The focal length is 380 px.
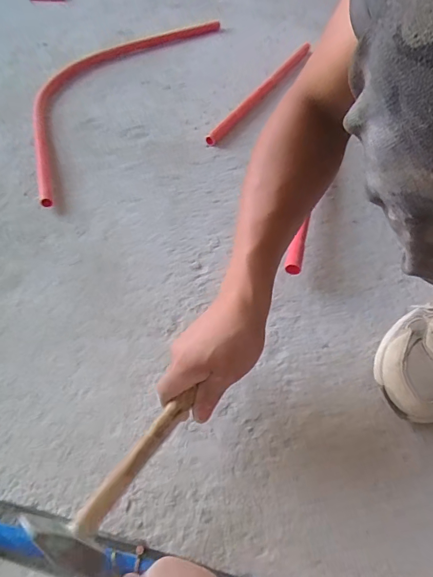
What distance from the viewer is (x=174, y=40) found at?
104.8 centimetres

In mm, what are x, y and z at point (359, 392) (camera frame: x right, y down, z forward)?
(174, 126, 467)

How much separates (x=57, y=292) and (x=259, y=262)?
32.9cm

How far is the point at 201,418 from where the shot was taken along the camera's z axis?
388mm

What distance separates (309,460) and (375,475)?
0.071 m

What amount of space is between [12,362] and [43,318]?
7.0 centimetres

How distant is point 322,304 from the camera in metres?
0.548

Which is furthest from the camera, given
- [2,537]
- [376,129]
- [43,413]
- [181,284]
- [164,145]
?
[164,145]

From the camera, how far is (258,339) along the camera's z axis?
38.6 cm

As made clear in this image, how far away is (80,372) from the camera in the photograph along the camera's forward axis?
48.6 cm

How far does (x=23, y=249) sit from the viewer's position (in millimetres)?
611

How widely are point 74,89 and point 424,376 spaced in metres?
0.968

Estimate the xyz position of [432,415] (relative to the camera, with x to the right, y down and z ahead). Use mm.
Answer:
(243, 144, 434)

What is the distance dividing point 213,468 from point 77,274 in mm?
338

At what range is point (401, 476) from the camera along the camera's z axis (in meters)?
0.419

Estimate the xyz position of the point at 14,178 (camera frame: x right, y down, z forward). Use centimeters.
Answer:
(-36.5, -19.9, 69.6)

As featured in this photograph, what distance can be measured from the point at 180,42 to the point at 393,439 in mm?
1071

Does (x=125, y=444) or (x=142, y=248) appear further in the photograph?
(x=142, y=248)

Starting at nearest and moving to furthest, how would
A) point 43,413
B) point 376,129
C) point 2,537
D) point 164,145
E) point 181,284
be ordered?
point 376,129, point 2,537, point 43,413, point 181,284, point 164,145

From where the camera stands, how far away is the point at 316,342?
51.1 cm

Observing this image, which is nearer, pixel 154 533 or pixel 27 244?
pixel 154 533

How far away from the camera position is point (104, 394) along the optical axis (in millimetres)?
471

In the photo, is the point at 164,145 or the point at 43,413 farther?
the point at 164,145
